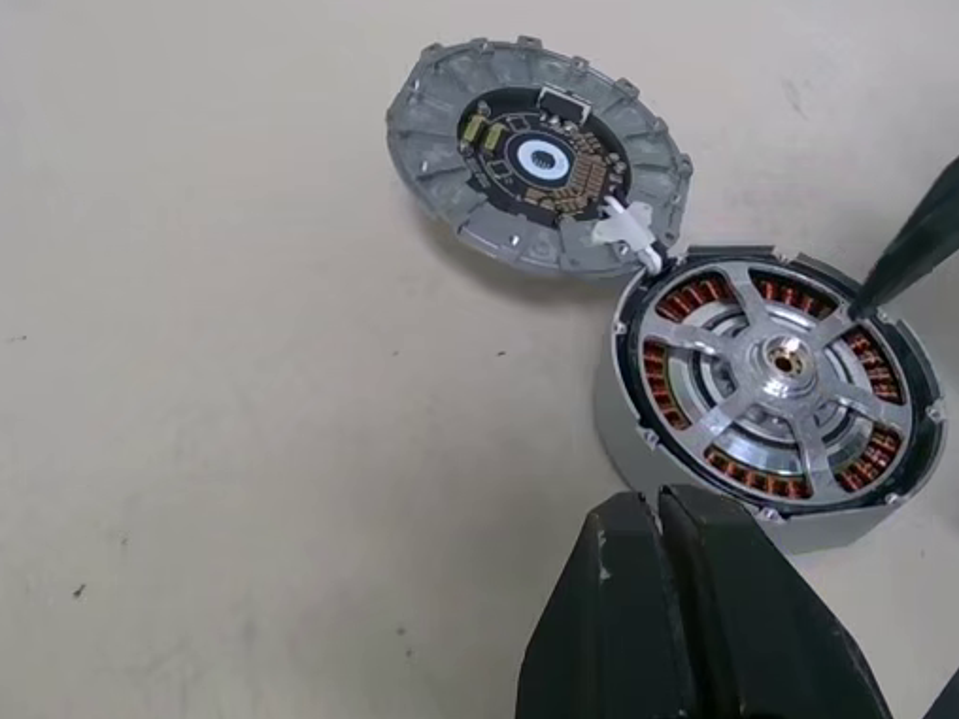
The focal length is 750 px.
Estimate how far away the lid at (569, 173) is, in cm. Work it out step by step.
Real span ≈ 9.0 cm
Edges: (401, 93), (678, 225)
Span in the image = √((678 - 401)² + (225 - 93)²) = 307 px
Depth = focal length · real span / span in the image = 750 · 9.0 / 307 = 22.0 cm
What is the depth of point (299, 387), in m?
0.197
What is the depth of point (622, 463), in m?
0.198
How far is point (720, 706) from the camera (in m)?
0.062
